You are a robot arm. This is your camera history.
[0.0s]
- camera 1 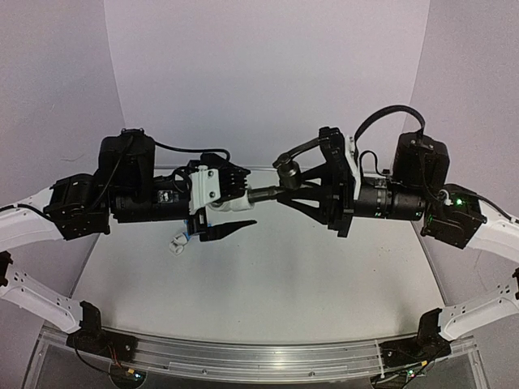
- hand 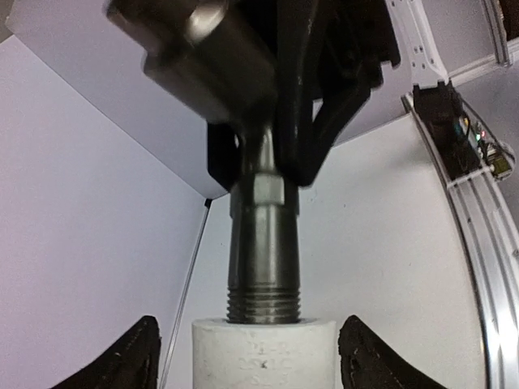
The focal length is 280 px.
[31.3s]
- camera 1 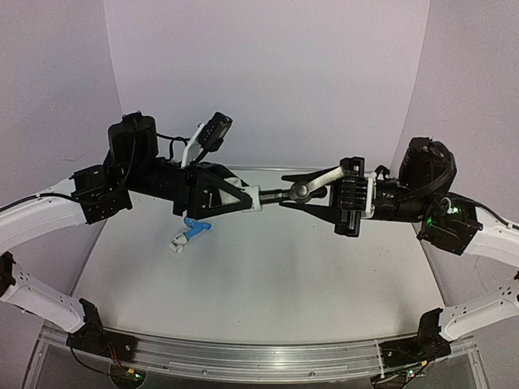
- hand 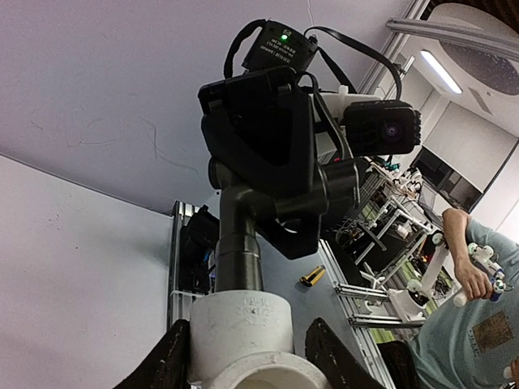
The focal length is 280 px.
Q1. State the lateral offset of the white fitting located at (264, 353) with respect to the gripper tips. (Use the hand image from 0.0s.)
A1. The side-to-side move that centers the gripper on the white fitting located at (264, 353) is 2 millimeters to the right.

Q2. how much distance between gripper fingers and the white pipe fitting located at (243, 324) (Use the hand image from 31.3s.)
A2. The gap from the gripper tips to the white pipe fitting located at (243, 324) is around 18 millimeters.

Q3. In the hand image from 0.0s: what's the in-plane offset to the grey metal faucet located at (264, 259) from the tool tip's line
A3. To aim the arm at the grey metal faucet located at (264, 259), jog it 3 millimeters to the right and 42 millimeters up.

